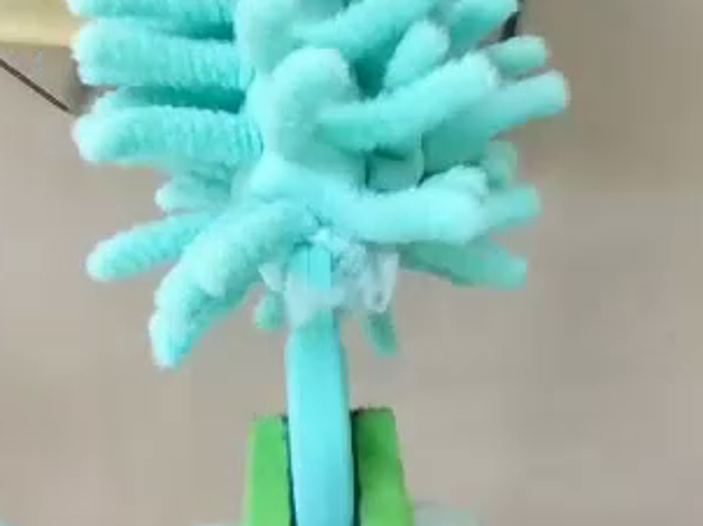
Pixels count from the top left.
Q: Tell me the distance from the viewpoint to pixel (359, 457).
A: I'd estimate 5.0 inches.
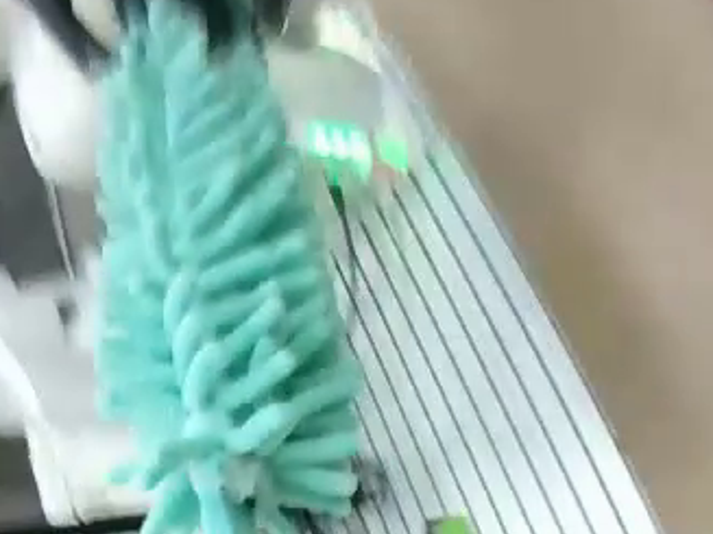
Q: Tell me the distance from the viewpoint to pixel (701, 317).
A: I'd estimate 19.5 inches.
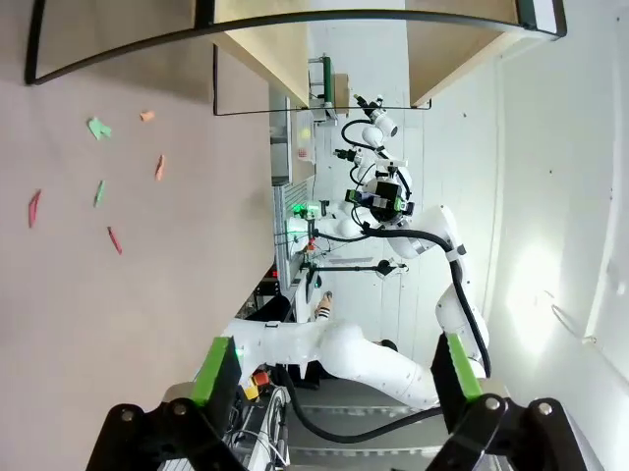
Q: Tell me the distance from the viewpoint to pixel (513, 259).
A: I'd estimate 138.9 inches.
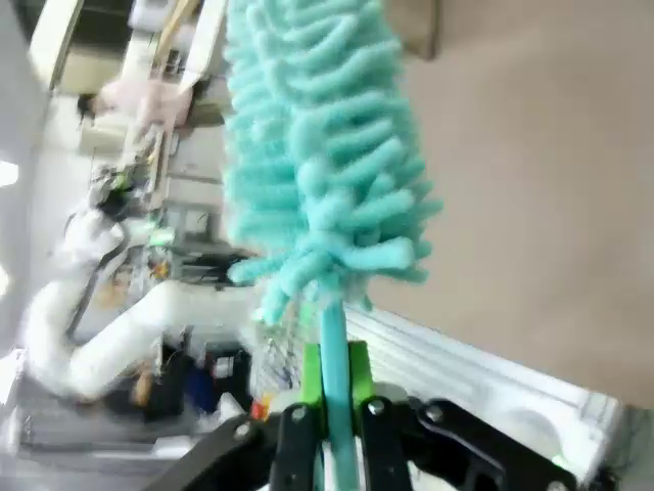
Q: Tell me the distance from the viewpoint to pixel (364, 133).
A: I'd estimate 4.3 inches.
